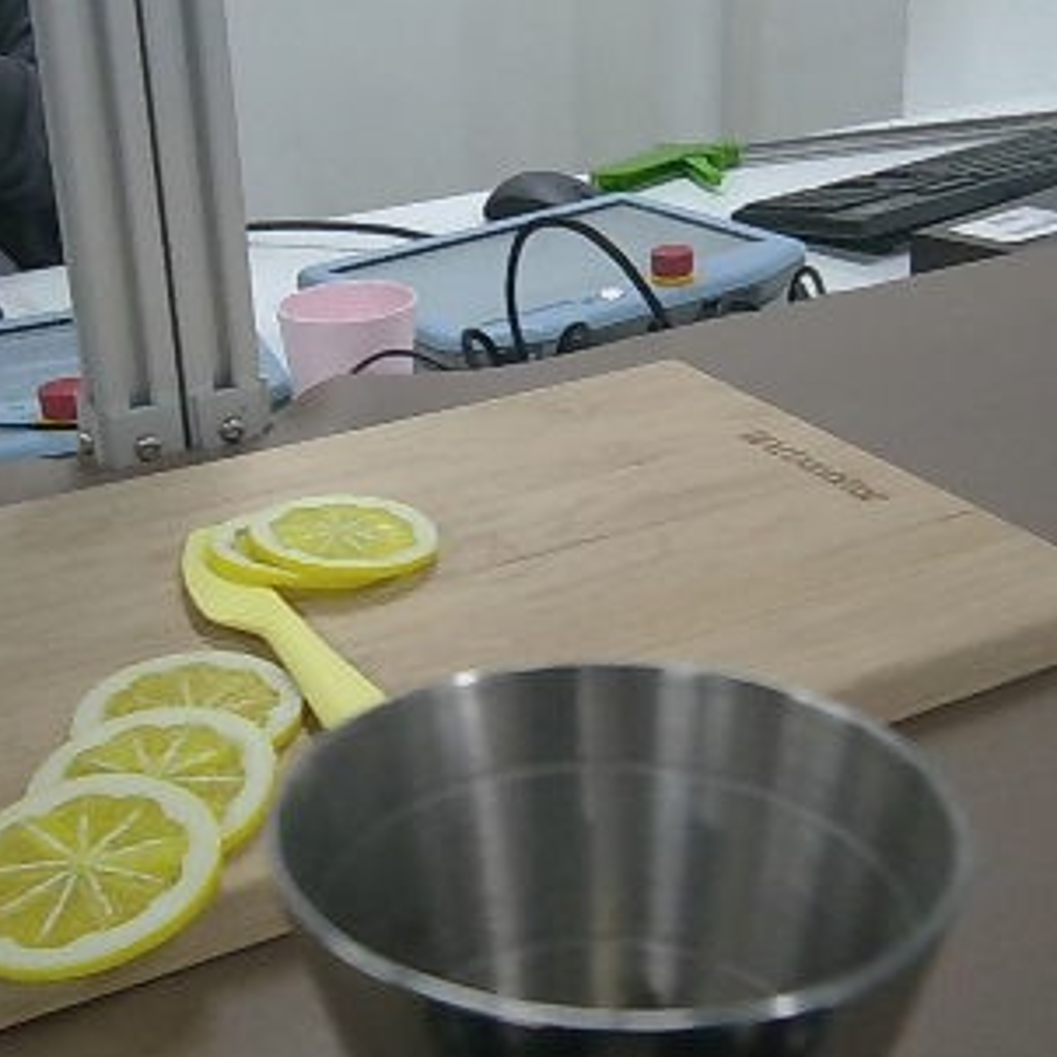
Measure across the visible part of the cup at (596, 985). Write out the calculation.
Physical size ≈ 4.0 cm
Opposite edges: (320, 985), (915, 985)
Size in pixels = 915 − 320 = 595 px
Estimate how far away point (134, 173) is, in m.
0.570
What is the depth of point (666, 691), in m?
0.136
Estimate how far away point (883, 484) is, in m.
0.527
